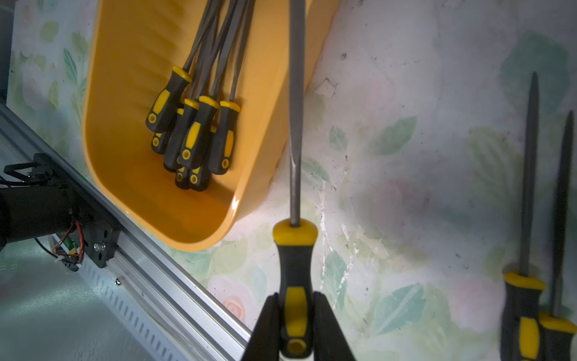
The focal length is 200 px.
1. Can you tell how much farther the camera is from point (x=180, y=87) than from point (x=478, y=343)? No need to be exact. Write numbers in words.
four centimetres
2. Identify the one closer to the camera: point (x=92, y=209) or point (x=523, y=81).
point (x=523, y=81)
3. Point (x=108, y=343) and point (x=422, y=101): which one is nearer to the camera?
point (x=422, y=101)
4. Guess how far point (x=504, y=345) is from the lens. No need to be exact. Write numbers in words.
thirteen centimetres
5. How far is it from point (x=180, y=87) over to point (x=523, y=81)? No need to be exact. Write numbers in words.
twenty-five centimetres
